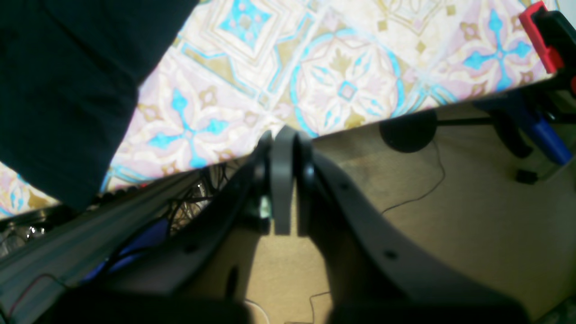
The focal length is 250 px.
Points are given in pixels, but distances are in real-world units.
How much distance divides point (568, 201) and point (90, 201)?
165.1 centimetres

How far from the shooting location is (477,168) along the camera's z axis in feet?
3.358

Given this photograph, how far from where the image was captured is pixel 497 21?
19.2 cm

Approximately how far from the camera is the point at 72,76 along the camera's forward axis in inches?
6.75

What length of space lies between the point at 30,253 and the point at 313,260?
0.940 meters

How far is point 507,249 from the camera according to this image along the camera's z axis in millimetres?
1080

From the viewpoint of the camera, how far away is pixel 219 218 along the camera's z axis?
7.0cm

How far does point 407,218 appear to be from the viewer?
103.4 centimetres

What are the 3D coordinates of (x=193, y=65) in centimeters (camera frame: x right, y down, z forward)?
(-6.9, -7.1, 17.9)

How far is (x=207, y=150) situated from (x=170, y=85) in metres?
0.054

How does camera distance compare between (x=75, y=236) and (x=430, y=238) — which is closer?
(x=75, y=236)

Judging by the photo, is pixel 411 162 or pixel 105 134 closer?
pixel 105 134

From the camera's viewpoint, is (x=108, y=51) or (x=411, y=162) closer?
(x=108, y=51)

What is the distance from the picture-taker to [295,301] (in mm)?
1079

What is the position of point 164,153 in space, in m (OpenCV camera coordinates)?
(-0.094, -0.007, 0.187)

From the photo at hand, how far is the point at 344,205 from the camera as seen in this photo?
7.3 centimetres

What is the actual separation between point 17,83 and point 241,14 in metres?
0.165

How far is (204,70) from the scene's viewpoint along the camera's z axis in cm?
18.0

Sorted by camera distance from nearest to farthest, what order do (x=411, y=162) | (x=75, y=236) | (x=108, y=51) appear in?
(x=108, y=51)
(x=75, y=236)
(x=411, y=162)

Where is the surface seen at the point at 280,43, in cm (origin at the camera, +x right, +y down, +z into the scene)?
(-0.6, -8.8, 18.2)

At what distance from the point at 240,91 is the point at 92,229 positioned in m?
0.318

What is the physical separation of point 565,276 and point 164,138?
1758 millimetres

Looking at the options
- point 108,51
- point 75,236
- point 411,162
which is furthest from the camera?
point 411,162
